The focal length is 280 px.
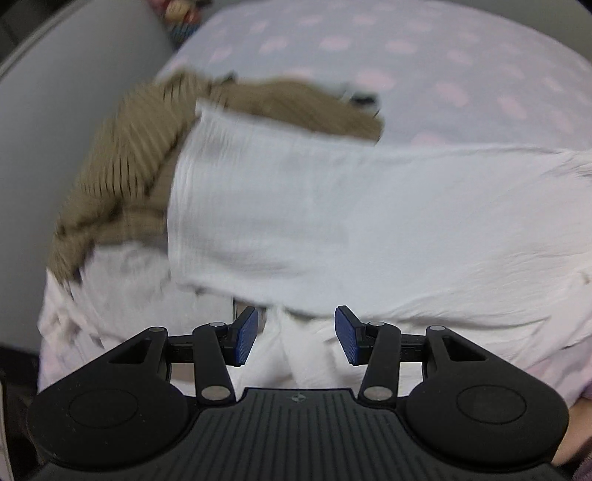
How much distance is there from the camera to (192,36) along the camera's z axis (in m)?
0.689

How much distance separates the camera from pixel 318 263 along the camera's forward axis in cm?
32.2

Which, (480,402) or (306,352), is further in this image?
(306,352)

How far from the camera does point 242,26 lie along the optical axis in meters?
0.639

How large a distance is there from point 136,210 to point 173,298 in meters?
0.109

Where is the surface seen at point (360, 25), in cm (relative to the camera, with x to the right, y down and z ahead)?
(16.6, -59.1, 53.6)

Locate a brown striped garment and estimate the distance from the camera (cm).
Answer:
(140, 155), 25.9 cm

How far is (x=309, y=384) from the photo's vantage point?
266 millimetres

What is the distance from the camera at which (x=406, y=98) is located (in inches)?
15.78

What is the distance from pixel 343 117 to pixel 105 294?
1.377 ft

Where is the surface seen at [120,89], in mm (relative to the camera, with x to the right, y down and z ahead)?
(-1116, -993, 1235)

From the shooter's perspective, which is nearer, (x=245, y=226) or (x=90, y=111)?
(x=245, y=226)

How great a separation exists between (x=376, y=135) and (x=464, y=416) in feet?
1.292

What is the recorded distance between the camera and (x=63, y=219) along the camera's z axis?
27.6 centimetres

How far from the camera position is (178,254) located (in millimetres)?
275

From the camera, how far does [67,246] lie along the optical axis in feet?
0.953

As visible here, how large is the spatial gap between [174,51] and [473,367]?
246.7 cm

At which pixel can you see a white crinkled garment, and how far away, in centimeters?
[332, 222], 33.8 centimeters

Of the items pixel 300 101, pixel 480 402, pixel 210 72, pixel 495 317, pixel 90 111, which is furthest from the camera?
pixel 90 111
